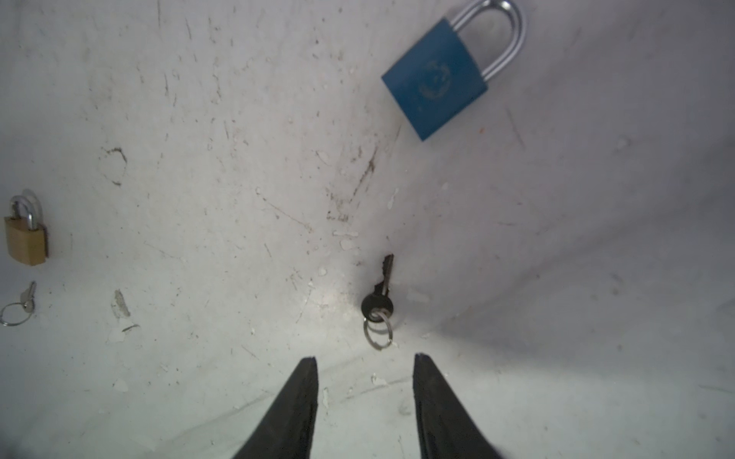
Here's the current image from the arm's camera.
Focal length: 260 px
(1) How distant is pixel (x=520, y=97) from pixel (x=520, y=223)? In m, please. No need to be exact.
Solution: 0.04
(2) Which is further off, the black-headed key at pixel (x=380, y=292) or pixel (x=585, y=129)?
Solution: black-headed key at pixel (x=380, y=292)
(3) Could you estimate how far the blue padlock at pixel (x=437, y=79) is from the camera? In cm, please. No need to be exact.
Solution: 8
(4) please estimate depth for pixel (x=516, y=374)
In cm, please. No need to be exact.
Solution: 10
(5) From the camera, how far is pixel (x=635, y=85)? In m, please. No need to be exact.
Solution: 0.08
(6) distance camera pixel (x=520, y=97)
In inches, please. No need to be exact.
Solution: 3
